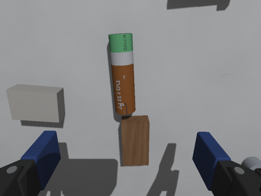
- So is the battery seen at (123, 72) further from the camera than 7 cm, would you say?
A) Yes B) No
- A
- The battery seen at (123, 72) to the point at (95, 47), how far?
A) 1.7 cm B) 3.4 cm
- B
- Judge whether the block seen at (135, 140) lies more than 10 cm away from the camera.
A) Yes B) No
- A
